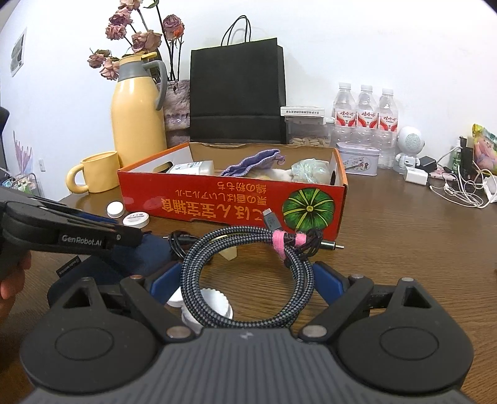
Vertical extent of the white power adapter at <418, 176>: 0.028m
